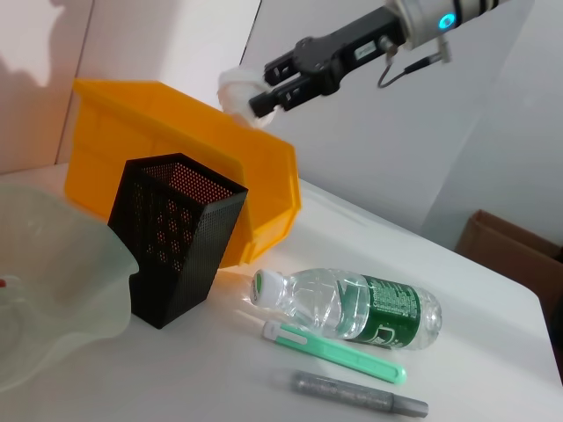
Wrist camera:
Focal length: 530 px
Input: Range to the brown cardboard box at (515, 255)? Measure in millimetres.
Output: 2502 mm
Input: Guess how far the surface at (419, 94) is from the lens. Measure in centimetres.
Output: 86.0 cm
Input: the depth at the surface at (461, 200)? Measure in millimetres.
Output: 2827 mm
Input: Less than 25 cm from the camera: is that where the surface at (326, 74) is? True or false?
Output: false
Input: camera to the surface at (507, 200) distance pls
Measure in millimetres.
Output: 2762 mm
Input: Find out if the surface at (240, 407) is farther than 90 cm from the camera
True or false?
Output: false
